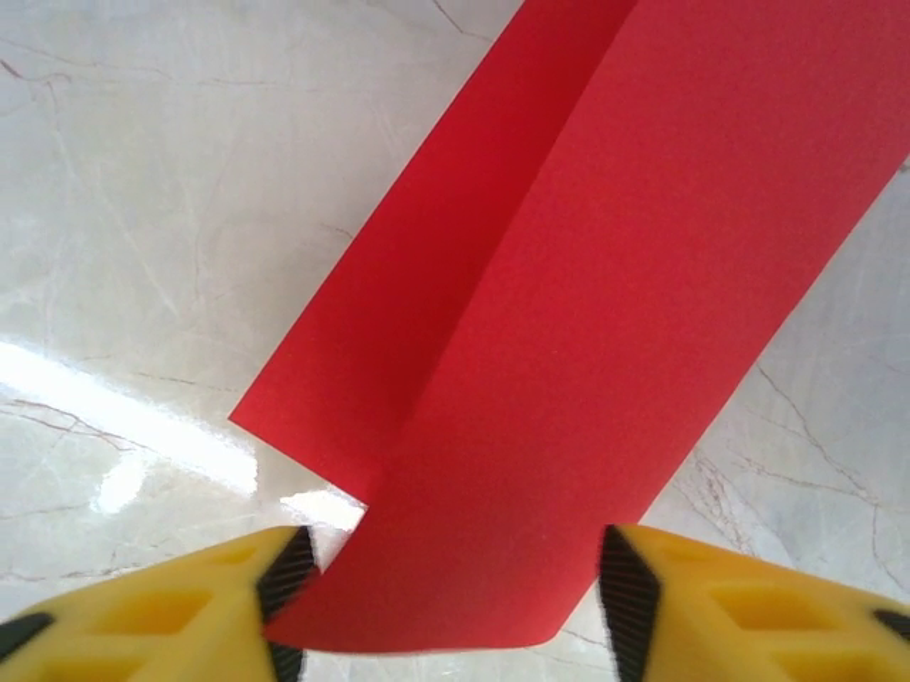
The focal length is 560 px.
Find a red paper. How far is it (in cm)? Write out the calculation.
Location: (734, 134)
Edges: (399, 181), (715, 412)
Size in pixels = sqrt((715 - 399)^2 + (412 - 181)^2) = 391 px
Real size: about 9.5 cm
Distance = focal length * real size / size in pixels = 560 * 9.5 / 391 = 13.6 cm
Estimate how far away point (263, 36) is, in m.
0.113
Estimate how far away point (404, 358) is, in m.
0.127
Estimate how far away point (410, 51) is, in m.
0.117
